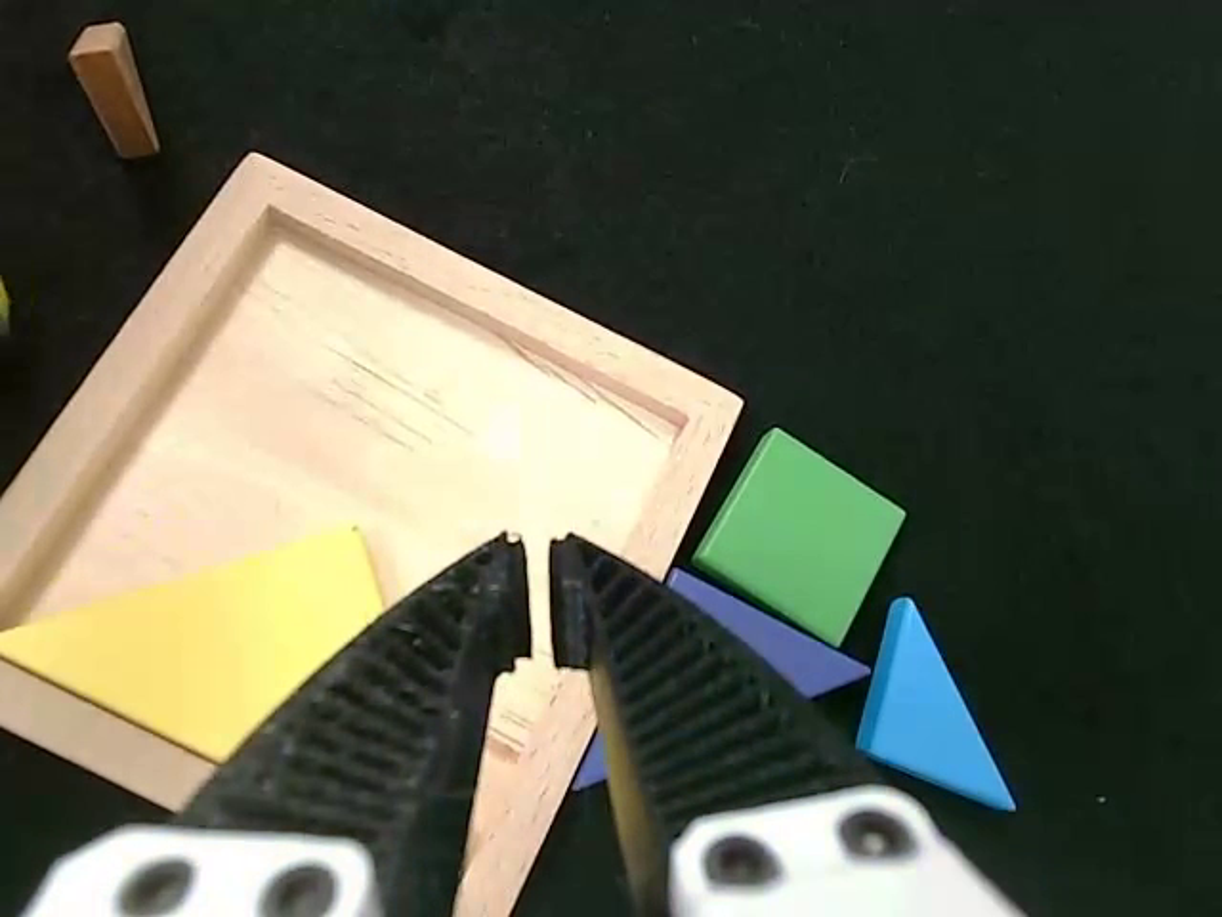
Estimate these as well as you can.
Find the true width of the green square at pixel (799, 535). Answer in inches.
1.4
